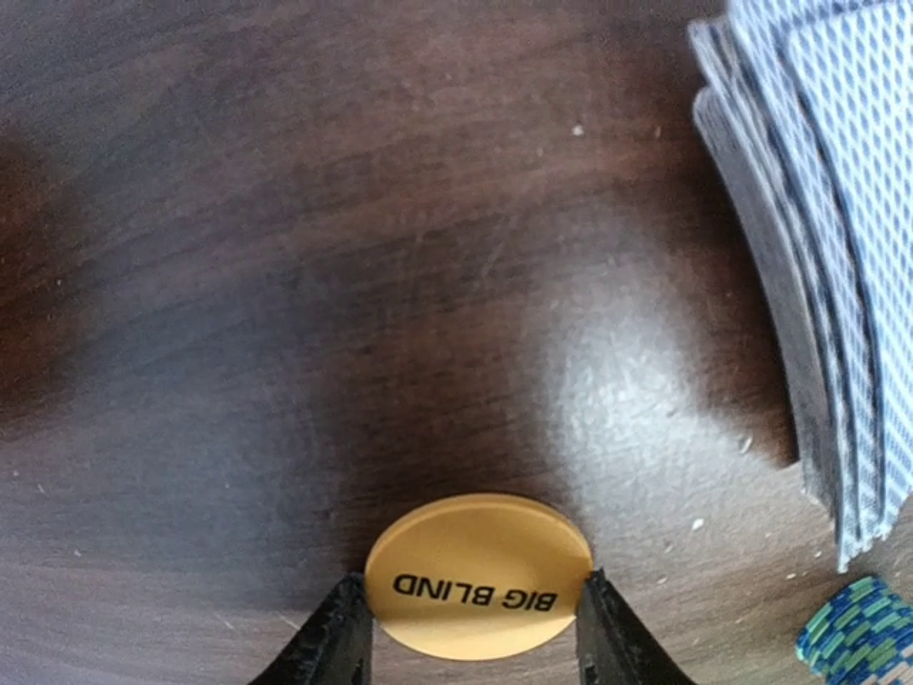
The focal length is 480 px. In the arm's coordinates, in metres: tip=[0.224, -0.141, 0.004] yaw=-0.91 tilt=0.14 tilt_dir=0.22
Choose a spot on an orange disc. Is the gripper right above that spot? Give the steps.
Orange disc: pixel (477, 577)
Where the gripper would land: (474, 601)
Offset right in the picture ≈ 0.000 m
Offset up in the picture ≈ 0.011 m
Picture right, in the arm's axes = (cos(yaw), sin(yaw)) = (cos(-0.91), sin(-0.91)) = (0.614, -0.790)
Picture up, in the arm's axes = (-sin(yaw), cos(yaw)) = (0.790, 0.614)
Move = offset right × picture right + offset up × picture up = 0.000 × (0.614, -0.790) + 0.011 × (0.790, 0.614) = (0.009, 0.007) m
Goal = tip + move = (0.224, -0.141) + (0.009, 0.007) = (0.233, -0.134) m
Distance to move = √(0.009² + 0.007²) = 0.011 m
Lined up (within 0.02 m)? 0.011 < 0.02, so yes
